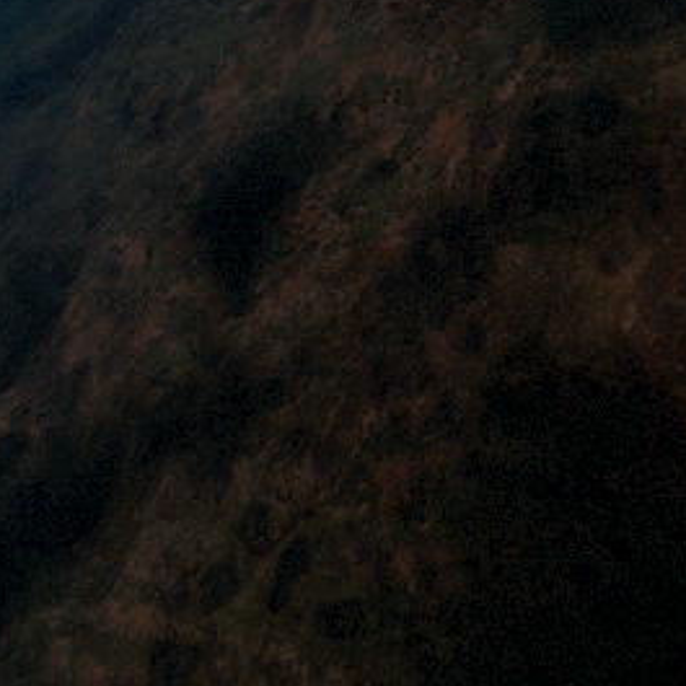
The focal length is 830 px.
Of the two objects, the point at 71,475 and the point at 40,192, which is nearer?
the point at 71,475

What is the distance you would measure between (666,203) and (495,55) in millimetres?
1415

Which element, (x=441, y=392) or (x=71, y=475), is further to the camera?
(x=71, y=475)

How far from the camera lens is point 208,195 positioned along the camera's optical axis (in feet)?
15.1

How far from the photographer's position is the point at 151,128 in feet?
17.9

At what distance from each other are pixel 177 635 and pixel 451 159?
2048 millimetres

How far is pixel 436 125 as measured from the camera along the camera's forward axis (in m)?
3.64

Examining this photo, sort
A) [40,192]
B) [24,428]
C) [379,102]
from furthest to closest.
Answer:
[40,192], [24,428], [379,102]

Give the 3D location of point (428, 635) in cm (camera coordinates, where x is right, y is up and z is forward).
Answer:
(27, -81, 252)

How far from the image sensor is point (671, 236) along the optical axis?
8.16 ft

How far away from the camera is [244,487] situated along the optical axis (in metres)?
3.29

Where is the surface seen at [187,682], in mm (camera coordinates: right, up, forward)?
(-462, -1053, 2986)

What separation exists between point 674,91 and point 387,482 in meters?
1.71

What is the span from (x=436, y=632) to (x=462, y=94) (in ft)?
7.45

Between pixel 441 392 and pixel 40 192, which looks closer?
pixel 441 392

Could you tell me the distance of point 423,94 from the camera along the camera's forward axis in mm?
3807

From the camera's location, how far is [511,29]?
363 centimetres

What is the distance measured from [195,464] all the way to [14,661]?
3.18 feet

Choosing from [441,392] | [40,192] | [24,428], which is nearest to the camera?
[441,392]

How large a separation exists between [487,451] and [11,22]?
8969 millimetres

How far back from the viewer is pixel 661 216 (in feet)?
8.39

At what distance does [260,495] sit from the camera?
3190 mm

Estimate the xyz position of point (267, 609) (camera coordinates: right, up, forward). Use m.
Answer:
(-0.21, -0.83, 2.91)
